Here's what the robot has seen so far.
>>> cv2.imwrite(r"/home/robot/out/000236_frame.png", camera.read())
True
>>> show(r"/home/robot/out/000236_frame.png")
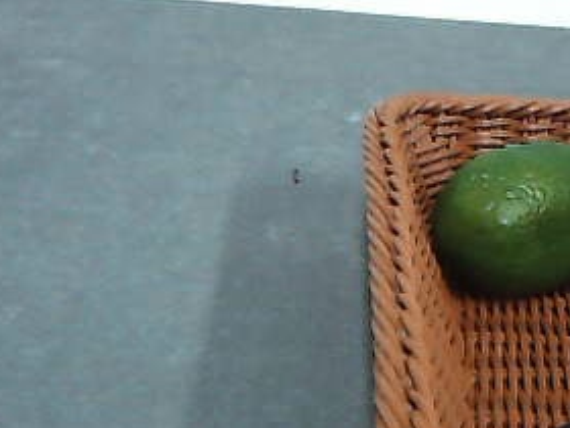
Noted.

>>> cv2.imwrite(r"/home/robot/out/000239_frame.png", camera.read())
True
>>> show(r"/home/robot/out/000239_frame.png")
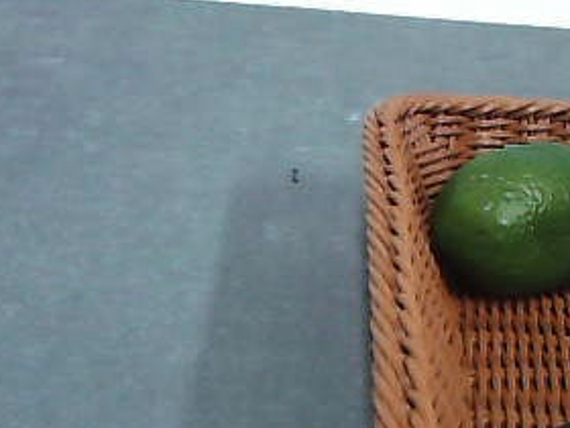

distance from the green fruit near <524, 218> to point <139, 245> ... 17cm
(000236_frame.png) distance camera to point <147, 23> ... 68cm
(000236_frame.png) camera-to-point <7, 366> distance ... 34cm
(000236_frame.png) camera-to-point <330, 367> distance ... 34cm
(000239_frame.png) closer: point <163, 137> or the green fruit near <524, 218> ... The green fruit near <524, 218>
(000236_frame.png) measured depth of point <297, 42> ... 66cm
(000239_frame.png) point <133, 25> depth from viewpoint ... 67cm
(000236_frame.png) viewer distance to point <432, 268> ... 32cm
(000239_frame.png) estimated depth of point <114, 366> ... 34cm
